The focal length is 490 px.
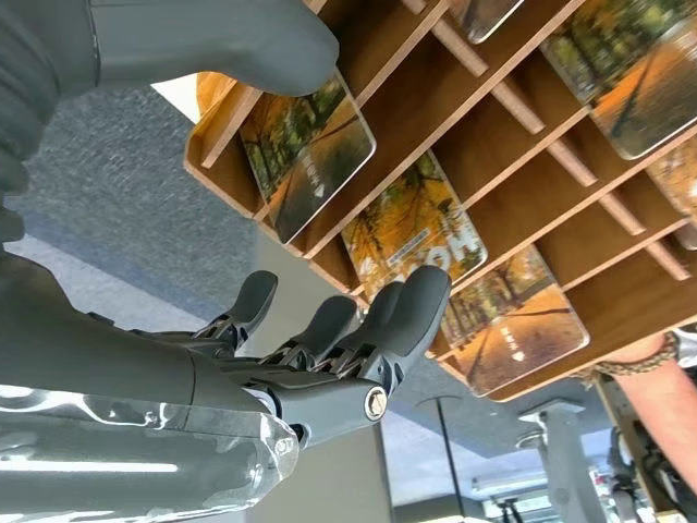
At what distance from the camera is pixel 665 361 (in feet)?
1.450

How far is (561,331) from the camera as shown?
176 mm

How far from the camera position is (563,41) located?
14.2 centimetres

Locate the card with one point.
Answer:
(307, 153)

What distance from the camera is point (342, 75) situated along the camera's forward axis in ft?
0.540

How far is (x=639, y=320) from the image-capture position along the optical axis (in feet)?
0.581

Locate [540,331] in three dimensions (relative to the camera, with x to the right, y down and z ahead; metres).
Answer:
(0.072, 0.026, 0.182)

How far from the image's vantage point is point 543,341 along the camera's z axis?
181mm

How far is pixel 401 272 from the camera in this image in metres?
0.185

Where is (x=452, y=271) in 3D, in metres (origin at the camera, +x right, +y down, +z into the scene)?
(0.035, 0.004, 0.167)

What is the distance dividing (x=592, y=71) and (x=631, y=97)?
14 millimetres

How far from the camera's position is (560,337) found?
0.177 metres

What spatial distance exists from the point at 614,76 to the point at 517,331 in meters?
0.097
